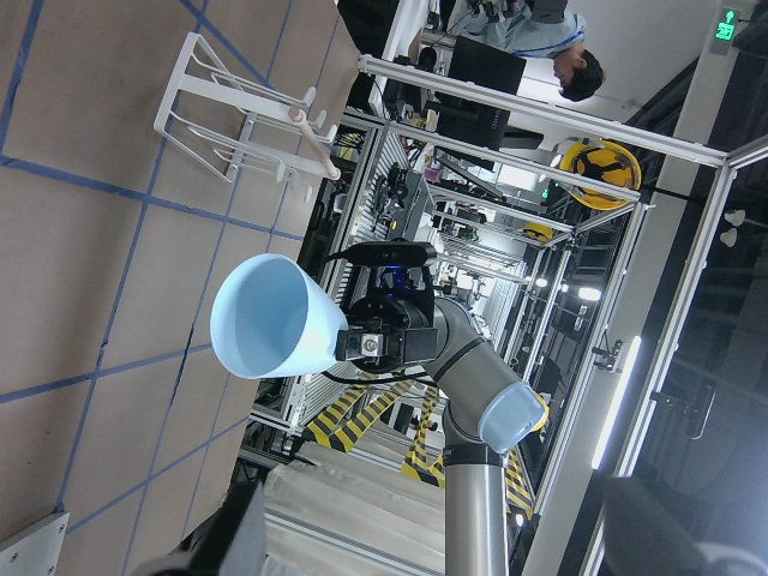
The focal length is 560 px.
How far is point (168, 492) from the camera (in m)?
1.09
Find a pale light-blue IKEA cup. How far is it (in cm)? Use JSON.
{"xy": [276, 324], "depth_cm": 38.1}
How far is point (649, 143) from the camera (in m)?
1.34
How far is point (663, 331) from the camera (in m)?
1.33
